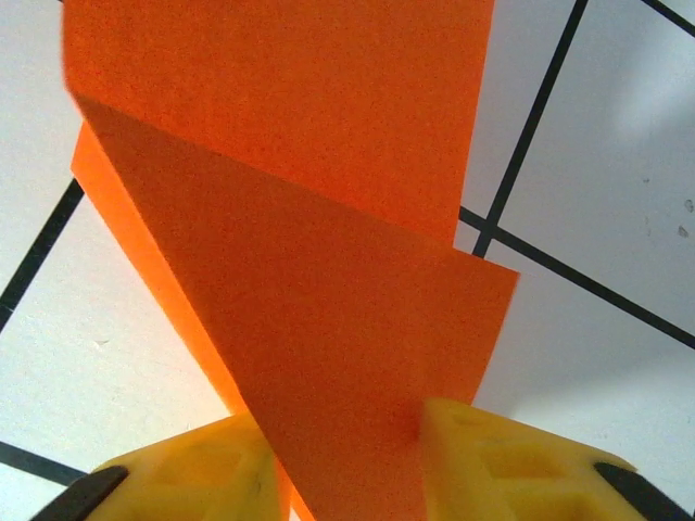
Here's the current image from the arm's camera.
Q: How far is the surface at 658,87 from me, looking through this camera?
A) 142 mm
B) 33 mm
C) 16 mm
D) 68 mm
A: A) 142 mm
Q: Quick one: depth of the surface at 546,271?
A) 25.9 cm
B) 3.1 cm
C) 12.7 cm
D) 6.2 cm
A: C) 12.7 cm
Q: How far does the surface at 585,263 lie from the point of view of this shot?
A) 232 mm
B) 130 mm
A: B) 130 mm
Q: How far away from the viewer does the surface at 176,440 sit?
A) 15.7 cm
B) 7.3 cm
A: B) 7.3 cm
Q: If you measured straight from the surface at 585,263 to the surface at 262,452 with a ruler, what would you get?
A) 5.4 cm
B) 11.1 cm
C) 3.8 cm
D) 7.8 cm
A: B) 11.1 cm
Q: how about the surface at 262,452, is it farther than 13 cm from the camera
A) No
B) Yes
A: A) No
